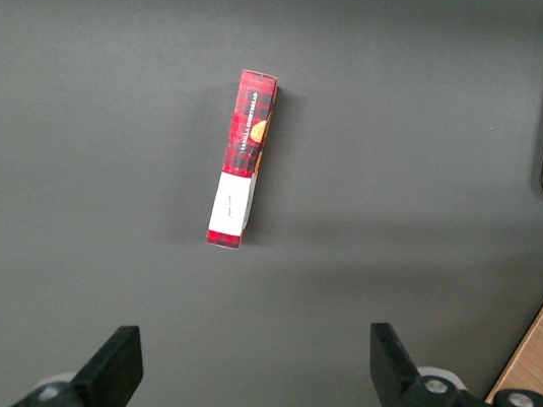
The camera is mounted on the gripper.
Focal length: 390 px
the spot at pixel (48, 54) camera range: 20.3 inches.
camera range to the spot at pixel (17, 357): 23.8 inches.
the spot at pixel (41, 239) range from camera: 22.3 inches.
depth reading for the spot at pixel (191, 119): 20.8 inches.
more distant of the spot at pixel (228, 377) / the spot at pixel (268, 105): The spot at pixel (228, 377).
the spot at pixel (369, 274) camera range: 22.5 inches.
